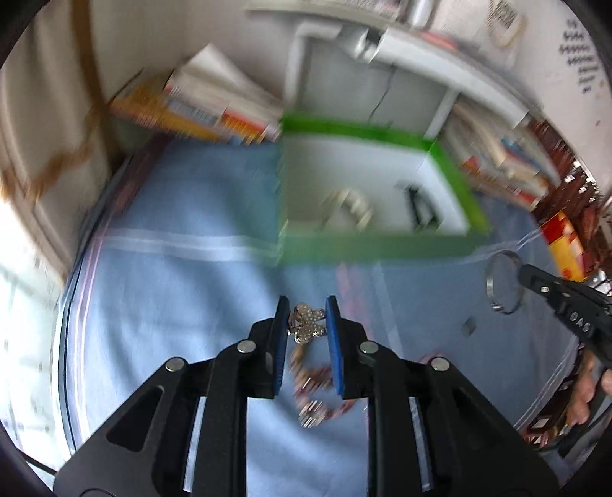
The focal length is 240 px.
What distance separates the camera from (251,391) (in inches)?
2.44

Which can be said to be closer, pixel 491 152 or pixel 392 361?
pixel 392 361

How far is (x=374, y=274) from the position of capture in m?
0.273

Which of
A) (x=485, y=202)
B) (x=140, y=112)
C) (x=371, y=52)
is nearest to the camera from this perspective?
(x=371, y=52)

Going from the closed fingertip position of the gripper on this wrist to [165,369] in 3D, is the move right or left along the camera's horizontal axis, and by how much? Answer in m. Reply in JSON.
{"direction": "left", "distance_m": 0.045}

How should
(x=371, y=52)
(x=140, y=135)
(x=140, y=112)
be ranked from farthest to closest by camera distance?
(x=140, y=135), (x=140, y=112), (x=371, y=52)

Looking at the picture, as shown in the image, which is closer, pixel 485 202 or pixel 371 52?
pixel 371 52

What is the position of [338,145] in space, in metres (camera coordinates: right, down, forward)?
(0.053, -0.157, 0.355)

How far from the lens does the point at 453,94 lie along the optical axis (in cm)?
36.3

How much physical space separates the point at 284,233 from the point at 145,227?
7.92 inches

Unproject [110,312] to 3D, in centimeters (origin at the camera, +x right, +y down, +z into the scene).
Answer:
(-22.3, 7.9, 19.2)

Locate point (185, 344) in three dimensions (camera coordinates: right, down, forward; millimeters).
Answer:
(-120, 101, 197)

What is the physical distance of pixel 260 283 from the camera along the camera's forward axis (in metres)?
0.245

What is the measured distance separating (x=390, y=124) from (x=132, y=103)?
567mm

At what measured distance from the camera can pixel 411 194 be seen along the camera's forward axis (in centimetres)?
33.1

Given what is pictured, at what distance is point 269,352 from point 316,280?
0.187m

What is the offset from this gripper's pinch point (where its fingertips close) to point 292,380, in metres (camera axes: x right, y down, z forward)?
(-0.012, 0.097, 0.067)

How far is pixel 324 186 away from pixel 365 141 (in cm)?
11.2

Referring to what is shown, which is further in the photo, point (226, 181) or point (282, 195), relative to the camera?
point (226, 181)

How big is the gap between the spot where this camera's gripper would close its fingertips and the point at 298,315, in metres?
0.008

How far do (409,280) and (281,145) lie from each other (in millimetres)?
241

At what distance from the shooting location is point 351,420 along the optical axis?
0.180 metres

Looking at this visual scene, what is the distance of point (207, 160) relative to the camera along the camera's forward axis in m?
0.332

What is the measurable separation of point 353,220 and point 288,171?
123 mm

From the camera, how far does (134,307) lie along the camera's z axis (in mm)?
204

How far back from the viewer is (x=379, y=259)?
27.2cm

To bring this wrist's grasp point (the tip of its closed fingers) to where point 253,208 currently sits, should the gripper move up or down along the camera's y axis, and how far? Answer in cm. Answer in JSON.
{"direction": "up", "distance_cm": 8.0}
